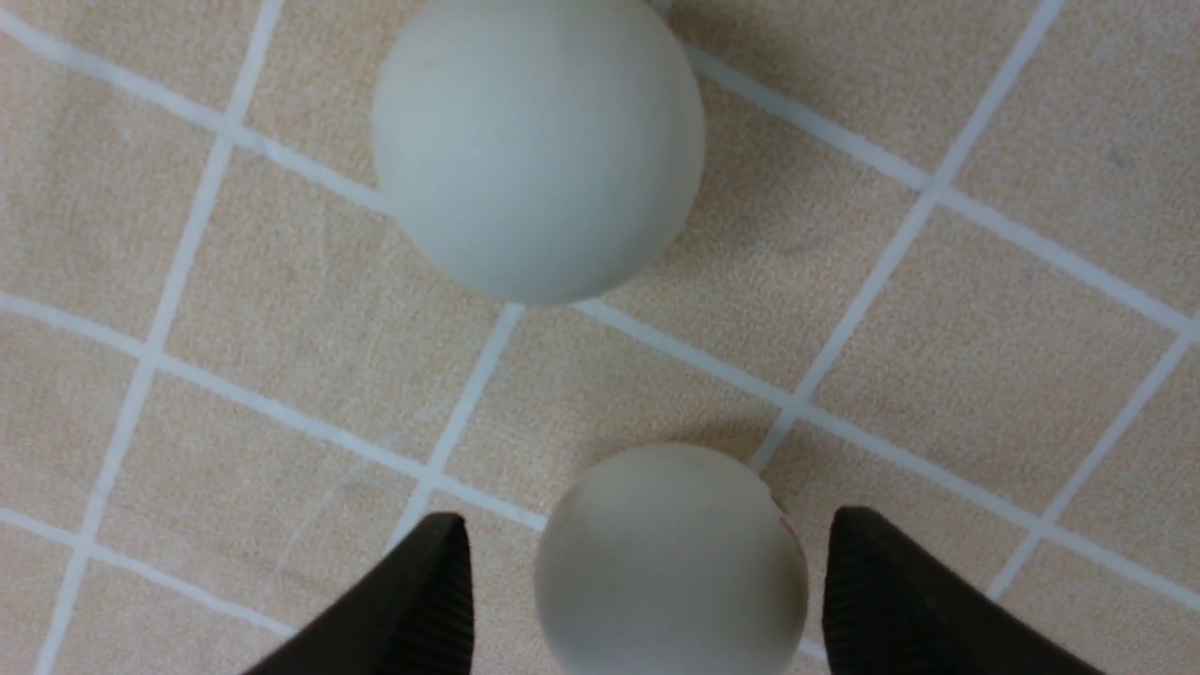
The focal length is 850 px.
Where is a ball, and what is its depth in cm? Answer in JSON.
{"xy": [539, 111], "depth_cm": 8.7}
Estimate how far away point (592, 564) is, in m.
0.113
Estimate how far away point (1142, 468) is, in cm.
14.2
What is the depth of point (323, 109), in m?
0.123
